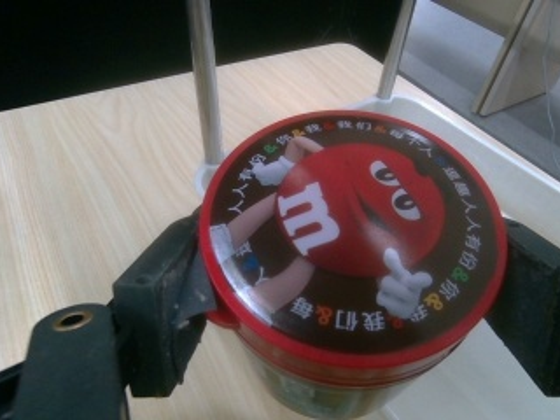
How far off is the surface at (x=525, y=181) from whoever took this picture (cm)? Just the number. 26.7
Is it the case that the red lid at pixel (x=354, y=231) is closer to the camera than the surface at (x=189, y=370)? yep
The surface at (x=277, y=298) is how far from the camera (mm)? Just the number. 71
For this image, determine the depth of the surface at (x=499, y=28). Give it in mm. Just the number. 1453
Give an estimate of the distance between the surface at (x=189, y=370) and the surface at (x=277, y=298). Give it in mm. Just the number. 191
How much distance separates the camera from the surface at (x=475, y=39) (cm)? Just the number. 225.7
